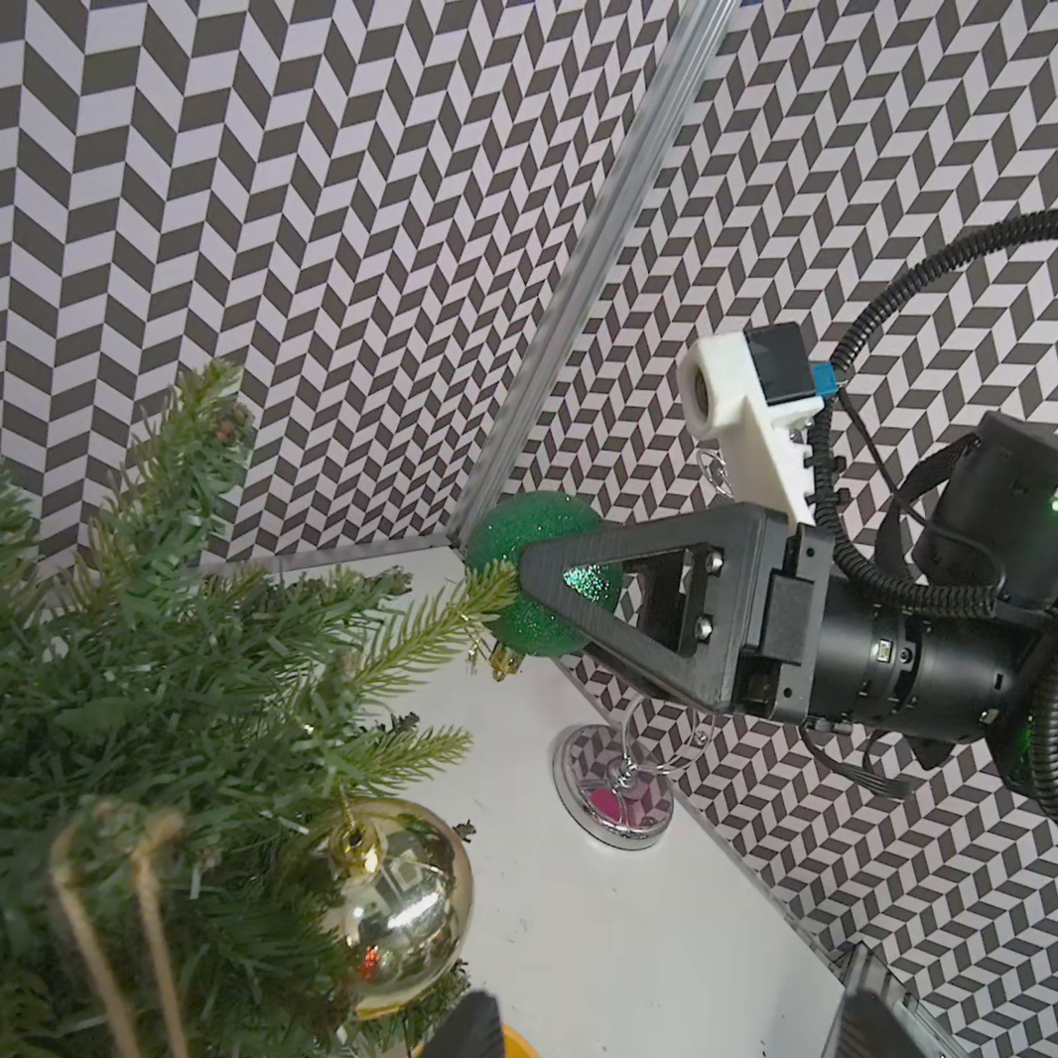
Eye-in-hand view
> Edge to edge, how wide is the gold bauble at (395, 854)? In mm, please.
About 39mm across.
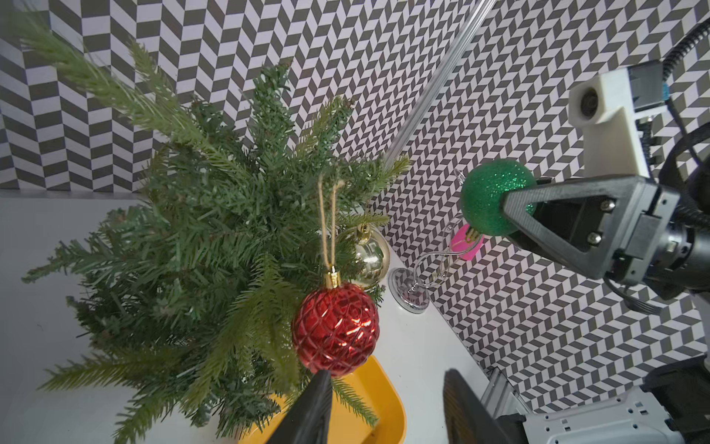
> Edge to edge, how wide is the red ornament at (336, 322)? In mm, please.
About 52mm across.
